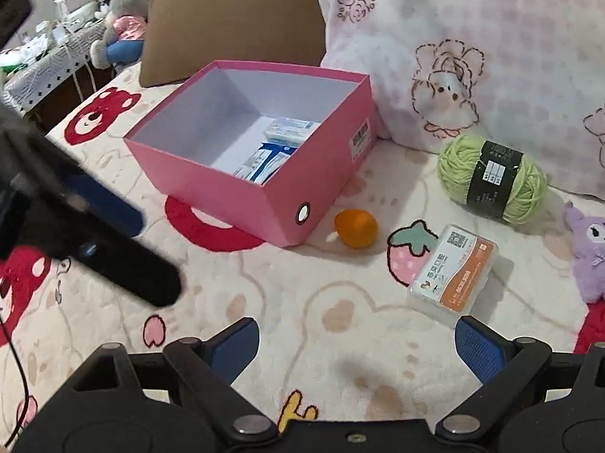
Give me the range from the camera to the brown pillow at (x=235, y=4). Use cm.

The camera is 54.0cm from the brown pillow at (x=235, y=4).

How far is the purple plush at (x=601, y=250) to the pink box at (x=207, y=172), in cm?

The distance is about 40.9cm.

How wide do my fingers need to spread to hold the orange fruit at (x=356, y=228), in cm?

It measures about 4.8cm.

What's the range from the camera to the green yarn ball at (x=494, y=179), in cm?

I'd estimate 33.2cm.

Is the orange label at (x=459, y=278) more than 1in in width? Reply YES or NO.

YES

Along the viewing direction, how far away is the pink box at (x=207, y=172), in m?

Its depth is about 0.335m.

